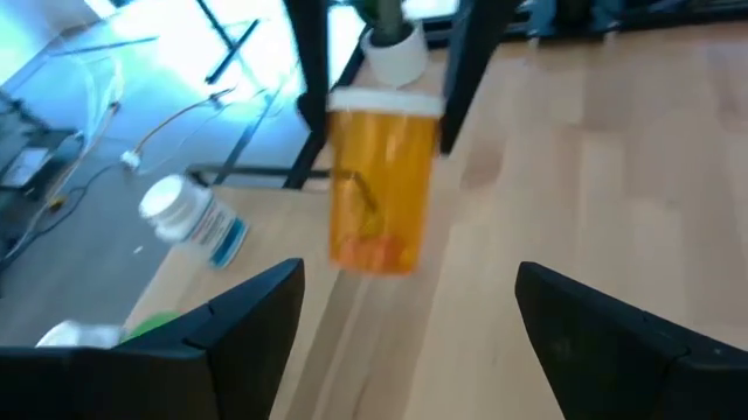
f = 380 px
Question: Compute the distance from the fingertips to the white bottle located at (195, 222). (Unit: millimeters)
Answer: roughly 251 millimeters

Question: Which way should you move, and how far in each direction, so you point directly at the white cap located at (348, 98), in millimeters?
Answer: 21 millimeters to the left, 47 millimeters up

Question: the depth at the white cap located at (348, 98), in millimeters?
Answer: roughly 143 millimeters

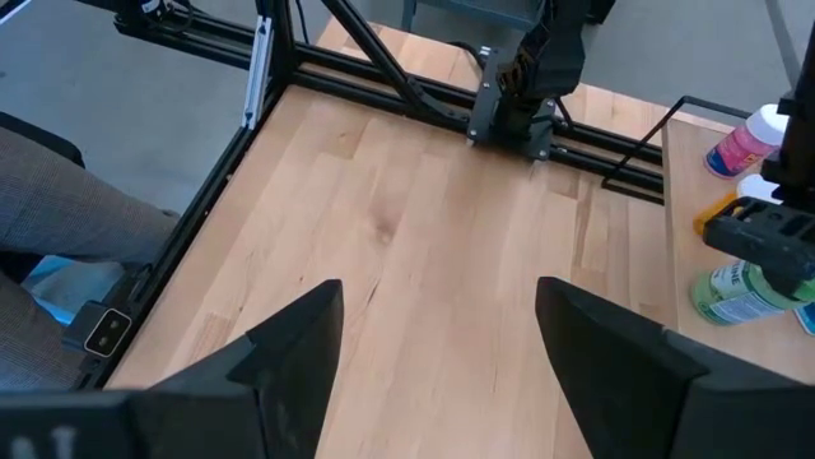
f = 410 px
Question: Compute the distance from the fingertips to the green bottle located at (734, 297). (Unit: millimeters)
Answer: roughly 352 millimeters

